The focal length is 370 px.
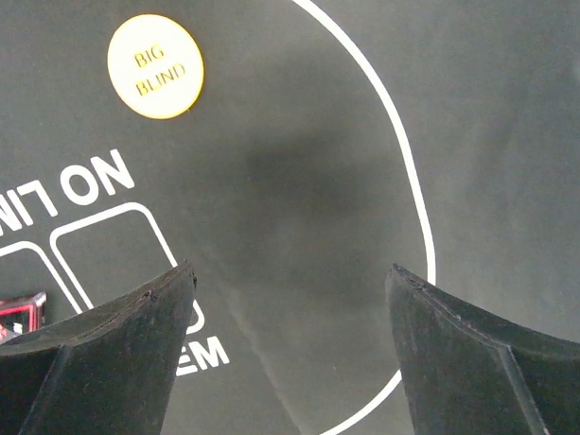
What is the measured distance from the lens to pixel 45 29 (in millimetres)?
189

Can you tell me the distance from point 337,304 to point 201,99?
0.480ft

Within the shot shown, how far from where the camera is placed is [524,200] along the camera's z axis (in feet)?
0.684

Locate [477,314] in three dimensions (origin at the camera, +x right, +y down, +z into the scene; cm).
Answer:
(4.7, 2.4, 9.2)

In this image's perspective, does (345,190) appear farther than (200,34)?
Yes

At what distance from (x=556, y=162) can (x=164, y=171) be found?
0.715 feet

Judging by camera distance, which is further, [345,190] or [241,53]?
[345,190]

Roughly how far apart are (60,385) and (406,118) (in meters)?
0.186

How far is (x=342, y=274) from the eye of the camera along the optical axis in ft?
0.753

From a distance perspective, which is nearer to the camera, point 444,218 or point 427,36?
point 427,36

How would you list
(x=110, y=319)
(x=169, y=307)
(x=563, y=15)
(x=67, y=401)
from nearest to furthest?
1. (x=67, y=401)
2. (x=110, y=319)
3. (x=169, y=307)
4. (x=563, y=15)

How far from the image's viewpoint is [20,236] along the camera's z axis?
23.1cm

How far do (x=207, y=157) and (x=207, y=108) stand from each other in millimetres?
27

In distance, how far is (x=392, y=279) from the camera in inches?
5.47

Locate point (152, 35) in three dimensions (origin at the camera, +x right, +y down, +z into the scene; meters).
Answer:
(-0.069, -0.092, 0.187)

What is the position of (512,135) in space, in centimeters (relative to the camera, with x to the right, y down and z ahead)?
(11.9, -4.4, 19.7)

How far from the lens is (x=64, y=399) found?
66mm

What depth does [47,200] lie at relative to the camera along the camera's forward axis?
0.727 ft

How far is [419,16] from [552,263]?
16.3 cm

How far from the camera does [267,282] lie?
0.766 feet

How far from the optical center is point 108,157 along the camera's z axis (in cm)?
21.1

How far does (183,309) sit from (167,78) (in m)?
0.123

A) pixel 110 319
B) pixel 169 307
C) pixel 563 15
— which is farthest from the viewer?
pixel 563 15
